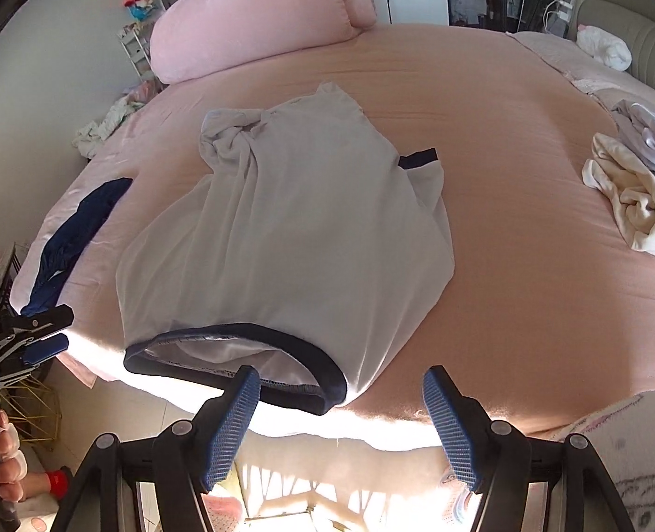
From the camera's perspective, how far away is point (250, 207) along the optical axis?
0.28m

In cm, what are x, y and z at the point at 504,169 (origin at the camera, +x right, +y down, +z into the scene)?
(20.0, -11.7, 27.6)

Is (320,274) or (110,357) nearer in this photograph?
(320,274)

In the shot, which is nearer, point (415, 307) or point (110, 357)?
point (415, 307)

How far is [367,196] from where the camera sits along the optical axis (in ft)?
0.84

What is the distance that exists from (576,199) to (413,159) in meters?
0.20

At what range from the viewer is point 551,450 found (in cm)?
5.5

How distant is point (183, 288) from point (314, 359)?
14.6 cm

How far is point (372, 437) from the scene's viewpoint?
0.571ft

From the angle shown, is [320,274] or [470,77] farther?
[470,77]

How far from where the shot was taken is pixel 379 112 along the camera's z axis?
0.39 meters

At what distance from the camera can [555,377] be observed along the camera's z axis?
0.487 ft

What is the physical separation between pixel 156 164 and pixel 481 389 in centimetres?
63.0

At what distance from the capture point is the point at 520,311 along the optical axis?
0.18 meters

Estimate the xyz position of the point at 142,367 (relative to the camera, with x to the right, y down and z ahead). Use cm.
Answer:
(-16.1, 8.2, 20.1)

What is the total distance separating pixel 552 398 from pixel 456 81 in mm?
557

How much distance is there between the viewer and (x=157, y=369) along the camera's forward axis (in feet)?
0.65
